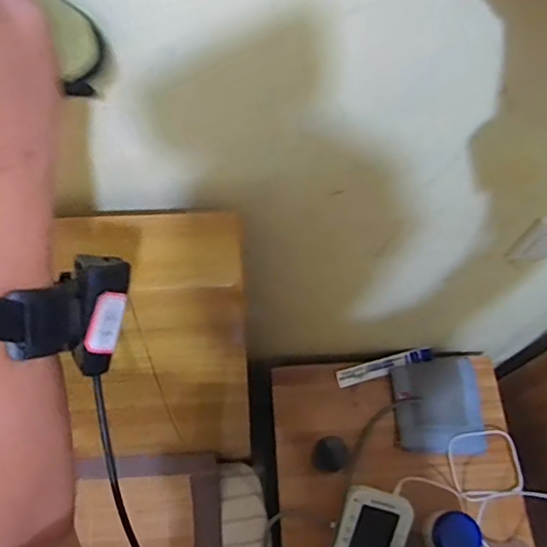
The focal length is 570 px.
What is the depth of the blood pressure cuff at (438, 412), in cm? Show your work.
Edge pixels: (440, 357), (440, 454)
Actual size ~ 16.8 cm
Size in pixels = 454 - 357 = 97 px
Distance = focal length * actual size / size in pixels = 570 * 16.8 / 97 = 98.7 cm
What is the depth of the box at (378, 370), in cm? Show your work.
Edge pixels: (336, 380), (433, 352)
Actual size ~ 18.0 cm
Size in pixels = sqrt((433 - 336)**2 + (380 - 352)**2) = 101 px
Distance = focal length * actual size / size in pixels = 570 * 18.0 / 101 = 101.6 cm
